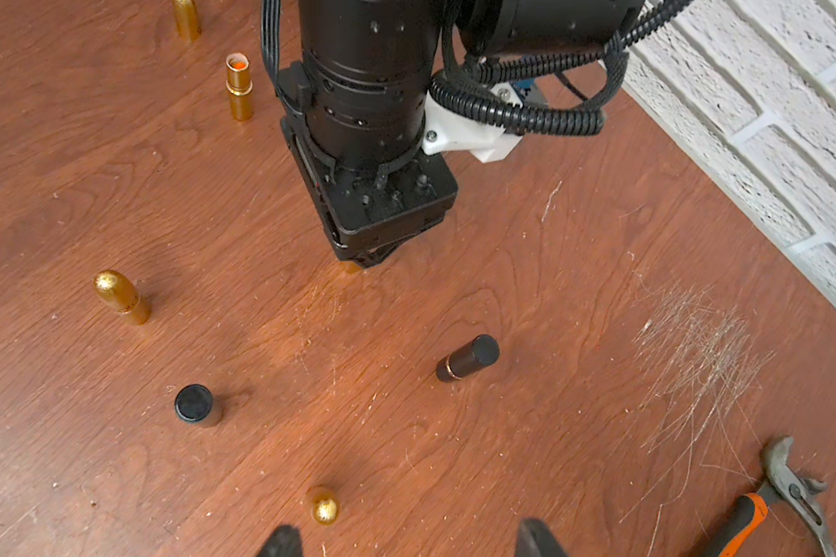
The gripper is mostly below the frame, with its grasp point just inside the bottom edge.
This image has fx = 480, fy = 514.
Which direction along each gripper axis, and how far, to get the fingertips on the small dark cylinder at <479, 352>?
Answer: 3.9 cm right, 9.7 cm down and 20.5 cm forward
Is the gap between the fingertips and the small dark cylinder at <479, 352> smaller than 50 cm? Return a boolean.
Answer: True
